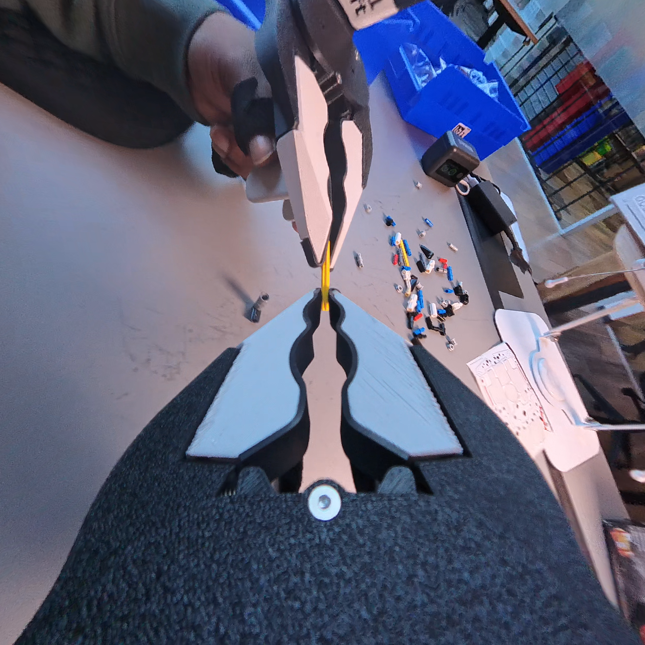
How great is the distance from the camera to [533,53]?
413.6cm

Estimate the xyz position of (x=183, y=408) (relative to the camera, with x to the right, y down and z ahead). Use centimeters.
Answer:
(-3.7, 2.2, 7.5)

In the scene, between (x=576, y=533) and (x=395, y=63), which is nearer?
(x=576, y=533)

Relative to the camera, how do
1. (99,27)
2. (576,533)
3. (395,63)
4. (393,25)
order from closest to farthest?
(99,27)
(576,533)
(393,25)
(395,63)

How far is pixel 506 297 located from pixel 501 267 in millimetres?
69

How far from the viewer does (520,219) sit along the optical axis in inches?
108.82

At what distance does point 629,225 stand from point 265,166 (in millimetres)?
436

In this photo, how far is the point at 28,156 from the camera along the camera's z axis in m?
0.191

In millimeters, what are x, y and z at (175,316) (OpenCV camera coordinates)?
(-104, -4, 201)

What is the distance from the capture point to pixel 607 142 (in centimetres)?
341.0

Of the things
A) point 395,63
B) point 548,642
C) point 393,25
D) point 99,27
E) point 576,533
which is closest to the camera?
point 548,642

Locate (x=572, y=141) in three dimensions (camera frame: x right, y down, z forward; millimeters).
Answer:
(3273, -2363, 3621)

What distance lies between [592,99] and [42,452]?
5576 mm

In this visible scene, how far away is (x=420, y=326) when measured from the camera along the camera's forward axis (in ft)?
1.080

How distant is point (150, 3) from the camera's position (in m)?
0.183

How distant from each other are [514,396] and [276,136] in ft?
1.305

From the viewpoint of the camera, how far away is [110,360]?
17.4 centimetres

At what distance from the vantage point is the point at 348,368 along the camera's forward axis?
0.104 m

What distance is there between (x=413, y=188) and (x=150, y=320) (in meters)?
0.419

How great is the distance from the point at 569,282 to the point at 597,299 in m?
0.550

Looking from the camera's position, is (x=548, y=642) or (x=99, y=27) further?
(x=99, y=27)

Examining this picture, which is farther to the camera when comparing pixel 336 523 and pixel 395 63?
pixel 395 63

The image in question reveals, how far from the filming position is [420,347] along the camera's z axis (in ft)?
0.315
